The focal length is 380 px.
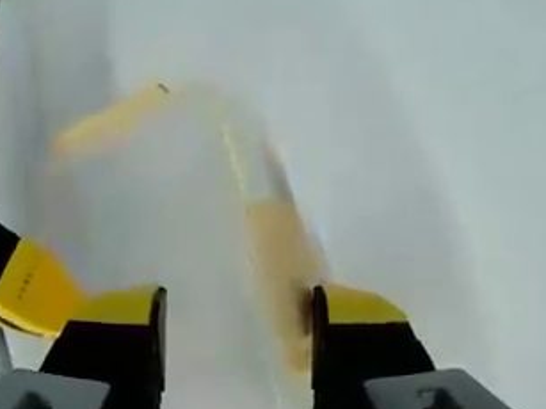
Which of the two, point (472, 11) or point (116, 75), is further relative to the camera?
point (116, 75)

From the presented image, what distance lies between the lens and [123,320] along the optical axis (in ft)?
0.293

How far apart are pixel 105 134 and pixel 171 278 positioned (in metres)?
0.109

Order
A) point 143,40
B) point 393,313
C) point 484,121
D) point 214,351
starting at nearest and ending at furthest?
point 393,313, point 484,121, point 214,351, point 143,40

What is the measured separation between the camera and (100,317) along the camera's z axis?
0.090 m

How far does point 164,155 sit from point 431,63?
0.550ft

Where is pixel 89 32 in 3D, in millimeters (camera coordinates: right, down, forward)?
(-148, -135, 254)

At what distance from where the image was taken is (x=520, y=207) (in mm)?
170

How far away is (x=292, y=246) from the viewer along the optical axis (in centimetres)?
19.7

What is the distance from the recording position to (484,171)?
6.96 inches

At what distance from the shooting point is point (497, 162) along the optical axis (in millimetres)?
175

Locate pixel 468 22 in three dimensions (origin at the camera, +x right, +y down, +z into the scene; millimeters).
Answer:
(122, -101, 185)

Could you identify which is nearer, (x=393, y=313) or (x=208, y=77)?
(x=393, y=313)

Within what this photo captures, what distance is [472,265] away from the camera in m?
0.174

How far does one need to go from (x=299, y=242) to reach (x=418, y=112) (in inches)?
3.68

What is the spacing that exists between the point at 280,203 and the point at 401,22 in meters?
0.128

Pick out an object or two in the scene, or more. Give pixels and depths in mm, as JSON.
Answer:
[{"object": "container", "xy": [162, 207], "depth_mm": 218}]

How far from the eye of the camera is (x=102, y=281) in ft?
0.729
